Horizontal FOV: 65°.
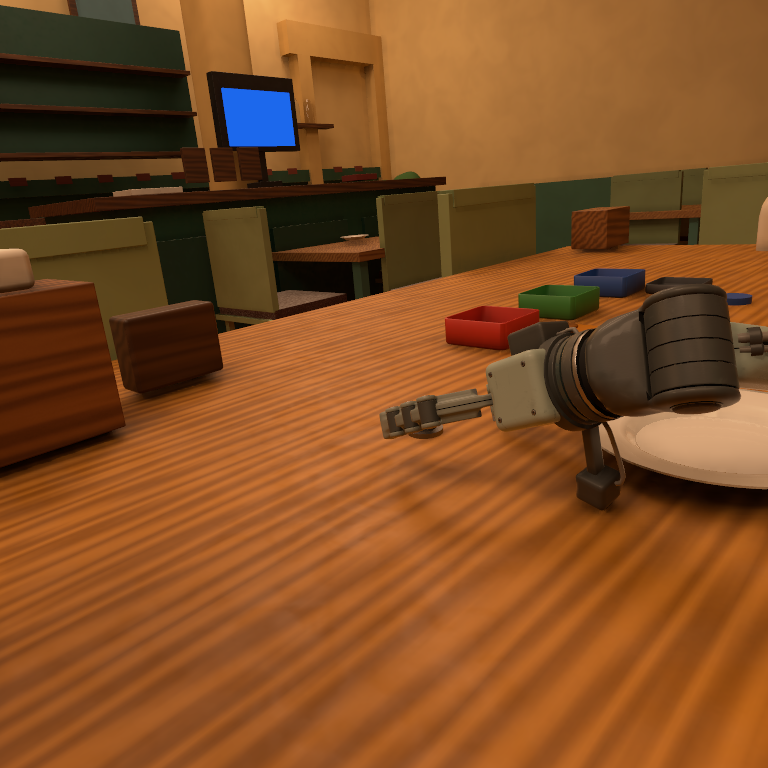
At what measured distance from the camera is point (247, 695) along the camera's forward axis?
0.300 metres

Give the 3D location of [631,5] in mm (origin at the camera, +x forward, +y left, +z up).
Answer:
(5164, -2113, 3231)

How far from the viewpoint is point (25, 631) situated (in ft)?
1.186

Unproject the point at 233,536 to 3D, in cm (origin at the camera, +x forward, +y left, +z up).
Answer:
(44.6, 11.1, -11.3)

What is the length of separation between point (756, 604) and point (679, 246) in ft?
5.995

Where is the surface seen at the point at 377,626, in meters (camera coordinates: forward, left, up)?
(0.340, 0.004, -0.136)

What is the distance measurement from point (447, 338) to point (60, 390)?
543mm

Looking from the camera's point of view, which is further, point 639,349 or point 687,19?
point 687,19

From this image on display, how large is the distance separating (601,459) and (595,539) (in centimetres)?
6.1

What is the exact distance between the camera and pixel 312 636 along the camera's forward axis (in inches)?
13.26

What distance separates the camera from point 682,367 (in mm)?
337

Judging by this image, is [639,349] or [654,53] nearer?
[639,349]

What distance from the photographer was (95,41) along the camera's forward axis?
440.2 cm

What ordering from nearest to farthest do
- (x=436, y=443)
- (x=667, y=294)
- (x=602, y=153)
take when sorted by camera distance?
(x=667, y=294) → (x=436, y=443) → (x=602, y=153)

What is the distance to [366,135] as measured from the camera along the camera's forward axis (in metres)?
7.207

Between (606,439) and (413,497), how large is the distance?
0.173m

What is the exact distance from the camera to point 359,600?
1.192 ft

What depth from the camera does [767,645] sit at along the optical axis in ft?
0.994

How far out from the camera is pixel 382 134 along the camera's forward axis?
7.191m

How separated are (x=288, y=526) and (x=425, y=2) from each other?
7.335 metres

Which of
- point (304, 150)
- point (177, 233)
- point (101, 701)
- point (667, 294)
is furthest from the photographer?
point (304, 150)

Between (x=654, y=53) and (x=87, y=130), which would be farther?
(x=654, y=53)

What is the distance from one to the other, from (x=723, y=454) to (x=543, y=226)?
6072 mm
